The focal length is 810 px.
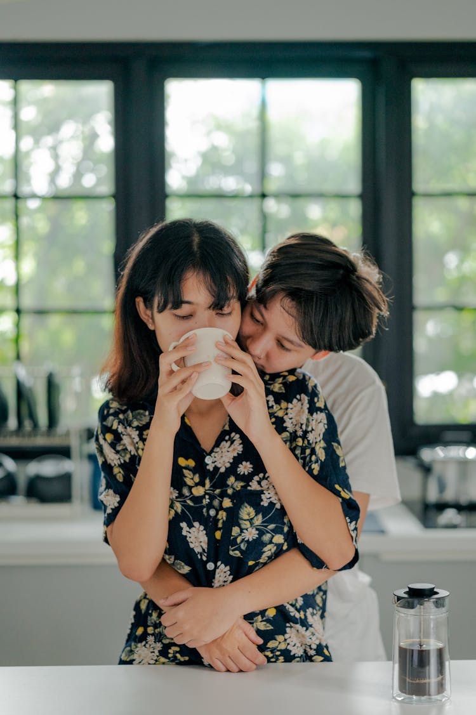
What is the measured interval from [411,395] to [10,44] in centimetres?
196

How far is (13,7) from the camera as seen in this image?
114 inches

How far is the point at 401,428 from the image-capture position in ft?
10.1

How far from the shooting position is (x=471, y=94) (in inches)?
121

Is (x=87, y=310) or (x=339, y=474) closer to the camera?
(x=339, y=474)

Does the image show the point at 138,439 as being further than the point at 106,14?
No

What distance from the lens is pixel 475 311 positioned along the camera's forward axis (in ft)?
10.3

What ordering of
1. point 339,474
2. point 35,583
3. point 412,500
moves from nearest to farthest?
point 339,474
point 35,583
point 412,500

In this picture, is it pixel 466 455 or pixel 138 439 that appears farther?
pixel 466 455

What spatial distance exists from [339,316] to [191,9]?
1931 millimetres

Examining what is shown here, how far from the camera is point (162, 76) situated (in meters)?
3.05

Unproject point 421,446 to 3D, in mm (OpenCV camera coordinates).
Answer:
(691, 335, 3070)

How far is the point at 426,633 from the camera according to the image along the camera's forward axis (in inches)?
43.4

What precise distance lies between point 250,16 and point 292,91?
12.4 inches

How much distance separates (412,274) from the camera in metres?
3.06

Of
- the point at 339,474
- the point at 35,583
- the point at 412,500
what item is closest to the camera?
the point at 339,474

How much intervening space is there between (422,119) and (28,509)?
2.00 metres

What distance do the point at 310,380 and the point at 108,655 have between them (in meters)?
1.51

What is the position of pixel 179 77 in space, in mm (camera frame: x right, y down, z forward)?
(-220, -1053, 3057)

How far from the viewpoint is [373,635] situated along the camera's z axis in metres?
1.82

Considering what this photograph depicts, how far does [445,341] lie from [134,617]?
1973mm

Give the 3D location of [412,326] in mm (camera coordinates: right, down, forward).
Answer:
(658, -117, 3062)

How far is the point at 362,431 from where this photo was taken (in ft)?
5.52
